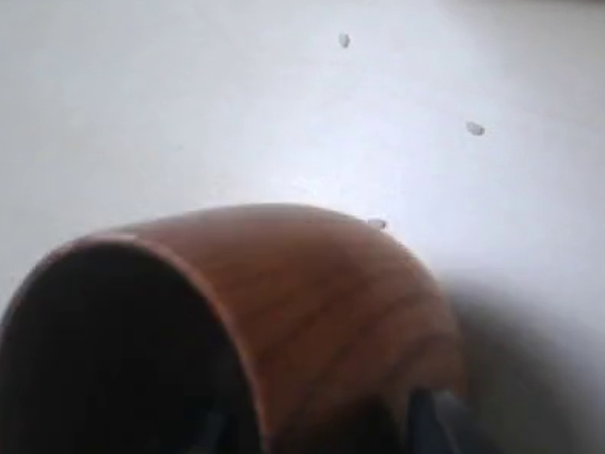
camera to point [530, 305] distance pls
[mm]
That's 170 mm.
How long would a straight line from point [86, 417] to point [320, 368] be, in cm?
It's about 5.3 cm.
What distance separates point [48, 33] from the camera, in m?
Estimated at 0.342 m.
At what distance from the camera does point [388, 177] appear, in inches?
The camera is 8.0 in from point [388, 177].
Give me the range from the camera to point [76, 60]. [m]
I'd estimate 0.321 m.
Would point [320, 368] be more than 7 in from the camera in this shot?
no
